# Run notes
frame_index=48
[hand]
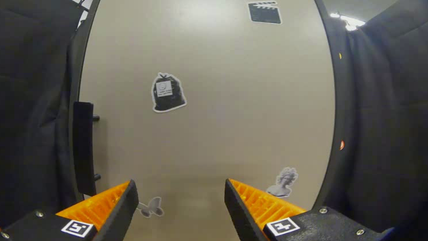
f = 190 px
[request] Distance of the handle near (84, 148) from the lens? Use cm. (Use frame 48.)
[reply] 18.0 cm
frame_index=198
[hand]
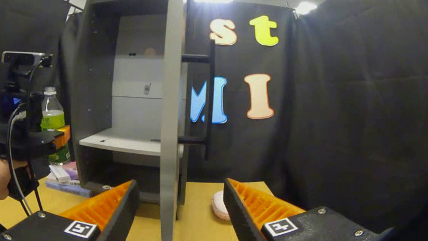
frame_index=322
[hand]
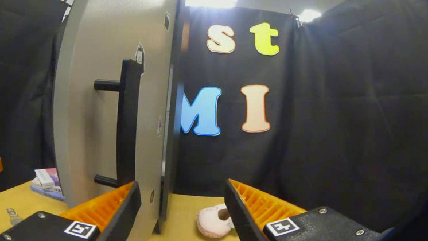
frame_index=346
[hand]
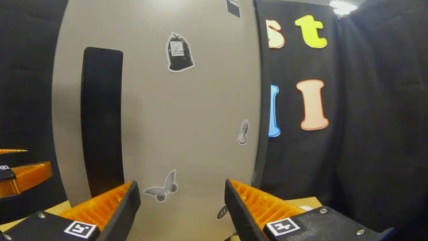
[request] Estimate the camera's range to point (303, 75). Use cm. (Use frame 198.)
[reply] 100.1 cm
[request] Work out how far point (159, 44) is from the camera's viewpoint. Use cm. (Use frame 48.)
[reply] 21.2 cm
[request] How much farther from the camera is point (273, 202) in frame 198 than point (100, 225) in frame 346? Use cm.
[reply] 3.3 cm
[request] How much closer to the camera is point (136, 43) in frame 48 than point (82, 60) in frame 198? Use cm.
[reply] 25.5 cm
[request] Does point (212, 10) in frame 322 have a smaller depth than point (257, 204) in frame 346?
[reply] no
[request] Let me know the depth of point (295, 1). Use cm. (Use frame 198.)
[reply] 141.9 cm
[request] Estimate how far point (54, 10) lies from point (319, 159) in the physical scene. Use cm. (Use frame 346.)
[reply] 187.6 cm
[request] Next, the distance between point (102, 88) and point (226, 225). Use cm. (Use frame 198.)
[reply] 79.0 cm
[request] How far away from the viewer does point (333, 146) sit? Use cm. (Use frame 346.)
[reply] 87.1 cm
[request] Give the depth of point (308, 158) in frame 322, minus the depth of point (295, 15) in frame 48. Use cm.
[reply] 65.3 cm
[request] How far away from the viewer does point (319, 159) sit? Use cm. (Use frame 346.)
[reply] 88.2 cm
